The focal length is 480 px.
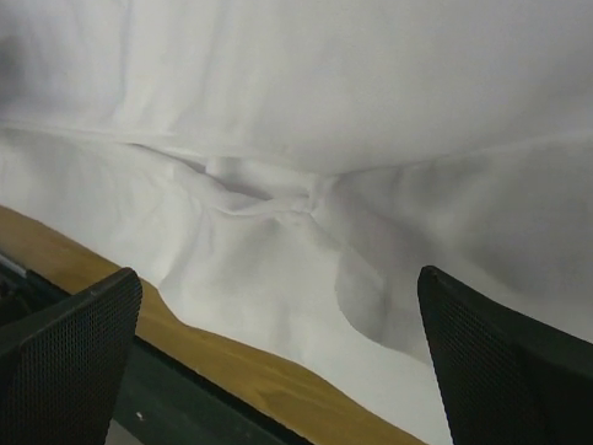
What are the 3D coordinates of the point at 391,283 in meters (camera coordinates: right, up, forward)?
(0.038, -0.024, 0.194)

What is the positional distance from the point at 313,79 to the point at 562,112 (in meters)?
0.086

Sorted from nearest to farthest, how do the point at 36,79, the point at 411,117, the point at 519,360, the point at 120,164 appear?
the point at 519,360 < the point at 411,117 < the point at 120,164 < the point at 36,79

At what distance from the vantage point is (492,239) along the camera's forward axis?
16.0cm

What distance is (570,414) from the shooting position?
6.7 cm

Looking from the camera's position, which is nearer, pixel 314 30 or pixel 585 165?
pixel 585 165

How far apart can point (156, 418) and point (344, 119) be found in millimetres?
338

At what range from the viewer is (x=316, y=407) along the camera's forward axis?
0.853 feet

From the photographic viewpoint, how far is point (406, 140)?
0.166 m

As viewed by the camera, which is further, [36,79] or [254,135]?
[36,79]

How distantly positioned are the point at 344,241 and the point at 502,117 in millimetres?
80

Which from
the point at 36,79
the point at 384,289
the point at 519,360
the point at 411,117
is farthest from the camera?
the point at 36,79

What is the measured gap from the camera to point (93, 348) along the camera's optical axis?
11.5cm

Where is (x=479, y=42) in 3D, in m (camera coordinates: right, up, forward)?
(0.054, 0.053, 0.139)

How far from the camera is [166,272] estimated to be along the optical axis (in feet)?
0.994

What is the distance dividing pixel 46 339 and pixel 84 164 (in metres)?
0.258

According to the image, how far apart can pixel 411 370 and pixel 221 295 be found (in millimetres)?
112

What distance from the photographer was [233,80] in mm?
206

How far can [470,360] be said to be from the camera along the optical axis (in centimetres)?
10.5

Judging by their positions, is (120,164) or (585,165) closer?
(585,165)

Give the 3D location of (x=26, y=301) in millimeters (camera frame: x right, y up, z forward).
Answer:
(-280, -82, 497)

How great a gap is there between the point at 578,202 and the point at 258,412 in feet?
0.770

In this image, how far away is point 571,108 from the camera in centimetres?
13.1
